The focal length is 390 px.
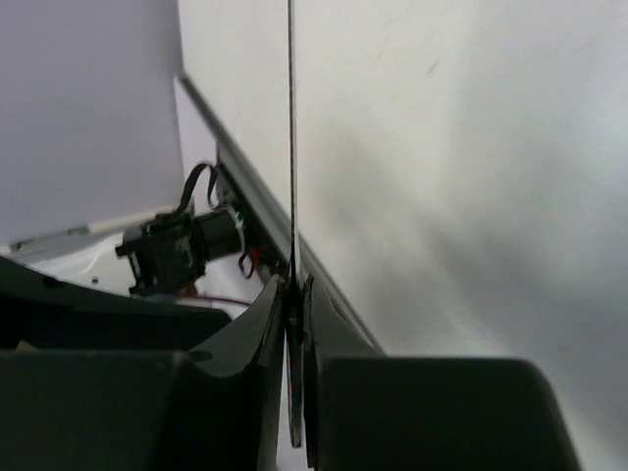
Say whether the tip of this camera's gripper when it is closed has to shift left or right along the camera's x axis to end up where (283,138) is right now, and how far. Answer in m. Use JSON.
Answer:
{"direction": "left", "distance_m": 0.022}

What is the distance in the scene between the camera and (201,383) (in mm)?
42

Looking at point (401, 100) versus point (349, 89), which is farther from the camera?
point (349, 89)

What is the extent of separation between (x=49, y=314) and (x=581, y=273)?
0.734 feet

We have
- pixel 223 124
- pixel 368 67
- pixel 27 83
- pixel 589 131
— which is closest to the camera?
pixel 589 131

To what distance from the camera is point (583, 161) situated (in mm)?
141

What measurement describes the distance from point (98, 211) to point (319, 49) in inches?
25.30

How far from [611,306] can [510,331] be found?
0.170 feet

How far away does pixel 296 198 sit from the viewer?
35.6 cm

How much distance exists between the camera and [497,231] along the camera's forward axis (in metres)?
0.183

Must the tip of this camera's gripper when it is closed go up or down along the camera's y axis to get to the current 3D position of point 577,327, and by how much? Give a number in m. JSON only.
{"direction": "down", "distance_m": 0.020}

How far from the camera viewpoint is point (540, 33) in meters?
0.142

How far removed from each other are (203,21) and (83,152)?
0.346m

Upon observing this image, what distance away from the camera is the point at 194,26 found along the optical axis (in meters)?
0.479

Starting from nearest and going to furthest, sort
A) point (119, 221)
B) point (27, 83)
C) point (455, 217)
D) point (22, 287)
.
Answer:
point (22, 287) → point (455, 217) → point (27, 83) → point (119, 221)

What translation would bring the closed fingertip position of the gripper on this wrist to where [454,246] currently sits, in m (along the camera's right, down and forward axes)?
(0.083, -0.014, 0.059)

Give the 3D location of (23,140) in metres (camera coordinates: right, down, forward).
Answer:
(-0.449, -0.155, 0.585)

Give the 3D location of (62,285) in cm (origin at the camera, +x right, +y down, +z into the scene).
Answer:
(-11.5, 2.0, 17.3)

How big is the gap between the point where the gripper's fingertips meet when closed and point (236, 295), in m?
0.579

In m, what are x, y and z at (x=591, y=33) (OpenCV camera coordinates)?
(0.093, -0.070, 0.128)

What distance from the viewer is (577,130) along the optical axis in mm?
140

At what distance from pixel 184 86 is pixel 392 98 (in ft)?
1.545

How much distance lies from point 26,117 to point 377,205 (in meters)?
0.583

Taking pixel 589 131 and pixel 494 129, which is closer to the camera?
pixel 589 131

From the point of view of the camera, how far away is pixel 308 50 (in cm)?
27.6

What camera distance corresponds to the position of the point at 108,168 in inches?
27.10

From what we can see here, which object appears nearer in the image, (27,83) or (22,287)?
(22,287)
